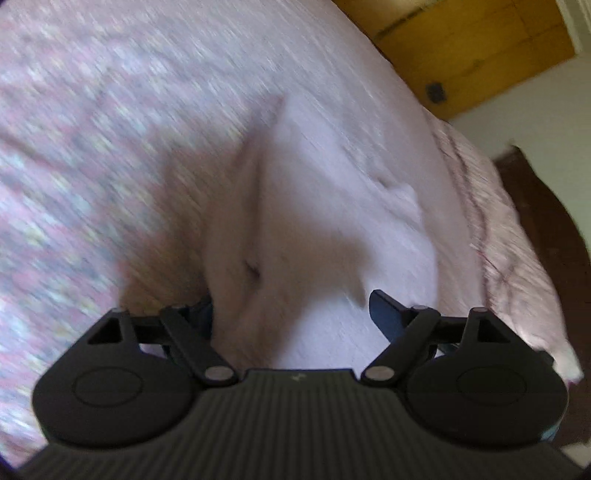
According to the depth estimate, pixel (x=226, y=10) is 27 centimeters from the camera.
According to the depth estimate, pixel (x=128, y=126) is 14 centimeters from the camera.
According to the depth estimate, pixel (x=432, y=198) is 61 centimeters from the camera.
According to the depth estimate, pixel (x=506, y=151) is 183 centimeters from the camera.
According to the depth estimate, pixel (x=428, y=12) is 171 centimeters from the camera.
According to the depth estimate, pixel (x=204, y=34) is 22 centimeters from the camera.
